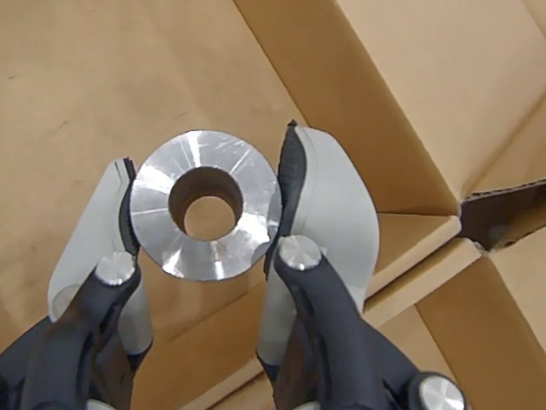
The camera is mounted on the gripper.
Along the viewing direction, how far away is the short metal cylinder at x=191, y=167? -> Close to 10.8 cm.
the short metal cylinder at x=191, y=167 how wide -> Roughly 3.8 cm.
